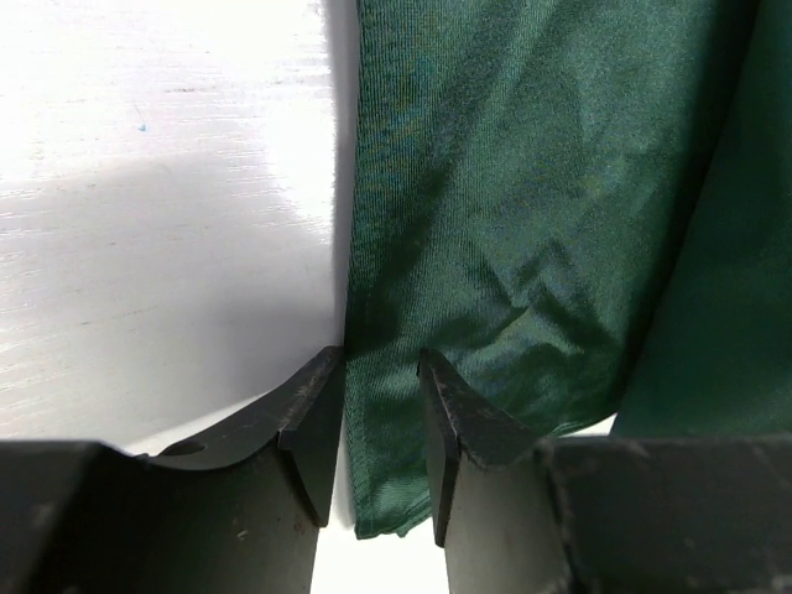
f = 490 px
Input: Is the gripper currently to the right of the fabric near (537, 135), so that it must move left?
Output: no
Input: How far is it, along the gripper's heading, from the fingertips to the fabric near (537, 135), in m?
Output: Around 0.050 m forward.
